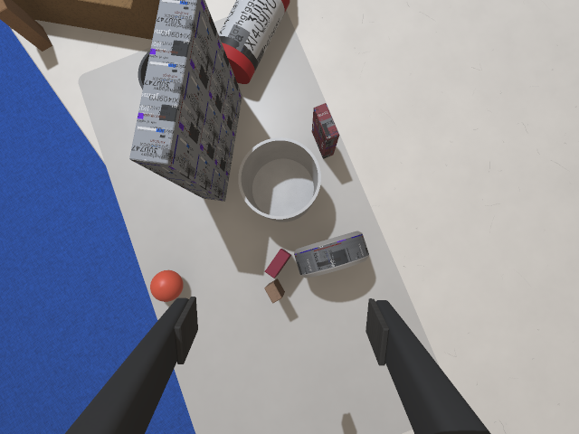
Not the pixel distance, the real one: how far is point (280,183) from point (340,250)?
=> 137mm
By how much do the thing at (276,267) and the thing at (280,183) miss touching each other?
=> 33mm
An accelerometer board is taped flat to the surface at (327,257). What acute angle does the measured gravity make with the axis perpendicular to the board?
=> 11°
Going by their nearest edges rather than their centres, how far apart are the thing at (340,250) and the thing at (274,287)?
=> 30mm
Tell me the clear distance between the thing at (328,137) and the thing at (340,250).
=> 108mm
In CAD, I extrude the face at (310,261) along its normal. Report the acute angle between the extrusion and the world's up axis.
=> 39°
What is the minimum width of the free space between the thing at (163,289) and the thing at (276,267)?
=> 111mm
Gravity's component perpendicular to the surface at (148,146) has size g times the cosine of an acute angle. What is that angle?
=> 0°
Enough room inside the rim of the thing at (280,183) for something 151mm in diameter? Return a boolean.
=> false
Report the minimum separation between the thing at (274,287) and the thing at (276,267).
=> 4mm
